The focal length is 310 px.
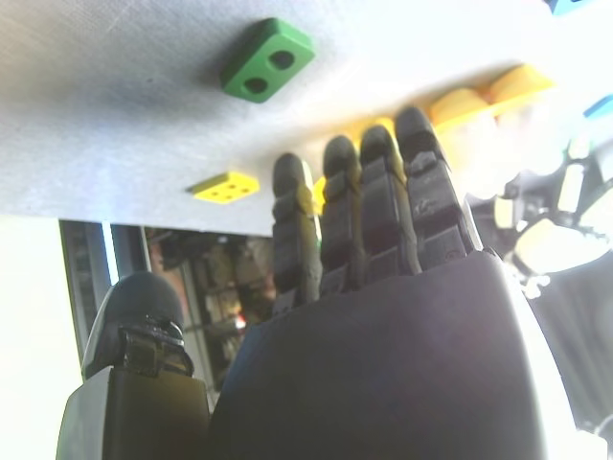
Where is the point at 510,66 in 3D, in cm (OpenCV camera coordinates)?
(12.1, -11.8, 20.6)

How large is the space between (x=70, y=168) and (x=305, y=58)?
154 millimetres

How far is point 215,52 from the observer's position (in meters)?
0.132

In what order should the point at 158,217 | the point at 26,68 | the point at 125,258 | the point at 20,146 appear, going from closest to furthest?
the point at 26,68 < the point at 20,146 < the point at 158,217 < the point at 125,258

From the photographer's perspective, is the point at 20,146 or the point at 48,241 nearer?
the point at 20,146

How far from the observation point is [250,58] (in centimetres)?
13.0

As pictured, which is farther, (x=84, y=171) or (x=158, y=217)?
(x=158, y=217)

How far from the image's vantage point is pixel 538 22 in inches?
6.70

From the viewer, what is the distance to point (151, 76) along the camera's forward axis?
0.442 ft

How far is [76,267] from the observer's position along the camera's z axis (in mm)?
378

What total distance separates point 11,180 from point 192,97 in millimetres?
125

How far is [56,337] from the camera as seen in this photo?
347 mm

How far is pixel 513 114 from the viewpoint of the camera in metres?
0.205

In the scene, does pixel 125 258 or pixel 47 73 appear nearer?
pixel 47 73

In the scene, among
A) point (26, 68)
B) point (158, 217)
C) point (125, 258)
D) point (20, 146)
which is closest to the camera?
point (26, 68)

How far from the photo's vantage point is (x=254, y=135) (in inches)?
8.04

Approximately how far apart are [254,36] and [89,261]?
1.259 ft

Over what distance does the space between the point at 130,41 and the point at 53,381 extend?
0.384m

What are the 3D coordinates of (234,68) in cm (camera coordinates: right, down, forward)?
(-4.1, -7.7, 13.7)

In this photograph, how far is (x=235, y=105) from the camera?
0.170 m

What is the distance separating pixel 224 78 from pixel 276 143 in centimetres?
7.9

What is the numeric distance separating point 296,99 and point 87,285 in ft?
1.185

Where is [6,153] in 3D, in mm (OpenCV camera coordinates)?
(-163, -46, 155)
